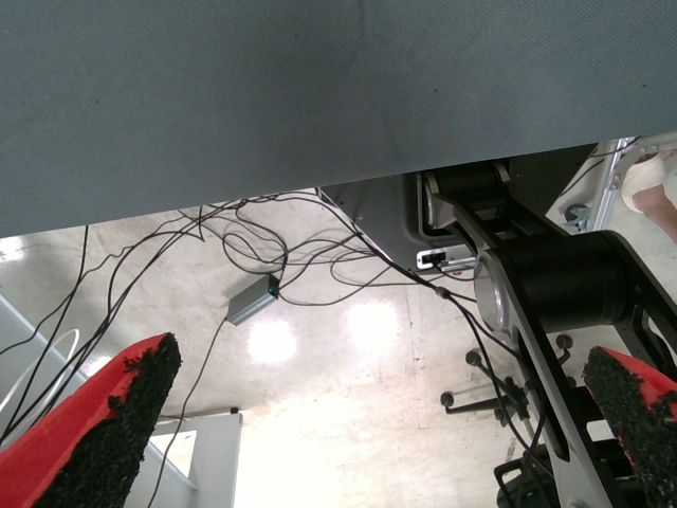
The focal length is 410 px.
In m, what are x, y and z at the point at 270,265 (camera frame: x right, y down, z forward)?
(-0.248, 0.023, 1.354)

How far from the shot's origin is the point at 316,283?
141.9 centimetres

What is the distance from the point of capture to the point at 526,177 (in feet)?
2.856

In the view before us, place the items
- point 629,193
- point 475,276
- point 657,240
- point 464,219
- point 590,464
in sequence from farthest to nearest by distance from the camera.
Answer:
point 657,240 > point 629,193 > point 464,219 > point 475,276 > point 590,464

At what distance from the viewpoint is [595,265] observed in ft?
1.606

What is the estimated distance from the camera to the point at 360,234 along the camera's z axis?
97.6 cm

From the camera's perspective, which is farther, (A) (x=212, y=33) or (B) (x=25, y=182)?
(B) (x=25, y=182)

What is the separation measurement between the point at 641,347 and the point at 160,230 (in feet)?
3.856

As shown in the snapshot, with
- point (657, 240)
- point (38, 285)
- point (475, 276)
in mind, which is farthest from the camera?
point (657, 240)

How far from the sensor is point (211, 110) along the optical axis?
190 mm

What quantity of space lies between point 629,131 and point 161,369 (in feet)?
0.817

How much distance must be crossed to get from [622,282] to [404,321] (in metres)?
1.124

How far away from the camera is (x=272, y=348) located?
1.622 metres

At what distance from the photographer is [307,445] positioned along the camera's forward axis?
2.148 metres

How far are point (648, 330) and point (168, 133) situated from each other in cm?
53.4

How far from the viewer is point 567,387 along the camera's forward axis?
1.308 feet

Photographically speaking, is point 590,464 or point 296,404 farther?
point 296,404

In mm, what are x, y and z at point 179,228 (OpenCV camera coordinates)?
(-494, -89, 1218)

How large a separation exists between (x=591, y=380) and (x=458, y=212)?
2.200 ft

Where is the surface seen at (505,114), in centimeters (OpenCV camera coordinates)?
(8.0, -7.2, 20.5)

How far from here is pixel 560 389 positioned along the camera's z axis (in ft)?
1.305

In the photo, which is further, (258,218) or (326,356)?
(326,356)

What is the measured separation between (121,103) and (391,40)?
0.124 m
